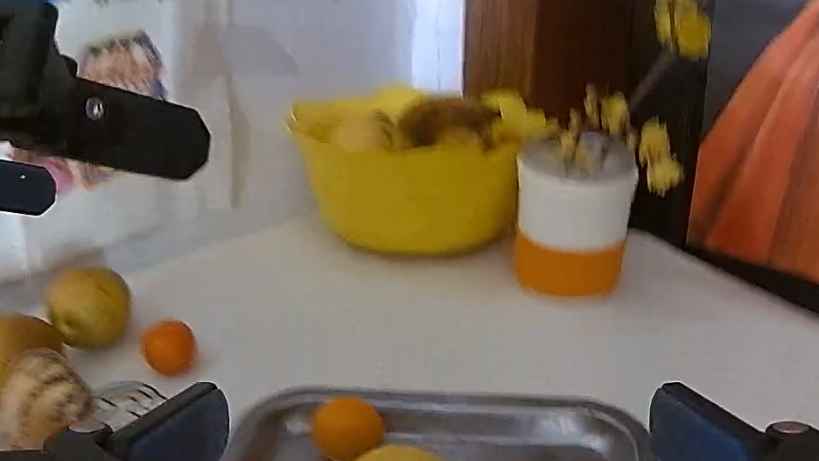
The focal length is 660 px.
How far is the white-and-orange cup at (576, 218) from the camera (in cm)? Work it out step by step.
Real size ≈ 7.6 cm
Edges: (518, 216), (628, 220)
Size in pixels = √((628 - 518)² + (220 - 216)²) = 110 px
Distance from the camera = focal length × real size / size in pixels = 660 × 7.6 / 110 = 45.6 cm
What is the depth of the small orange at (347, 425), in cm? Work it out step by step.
Real size ≈ 3.4 cm
Edges: (315, 447), (374, 407)
Size in pixels = √((374 - 315)² + (447 - 407)²) = 71 px
Distance from the camera = focal length × real size / size in pixels = 660 × 3.4 / 71 = 31.6 cm
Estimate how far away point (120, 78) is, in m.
0.42
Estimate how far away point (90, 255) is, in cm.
43.3
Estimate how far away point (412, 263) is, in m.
0.50
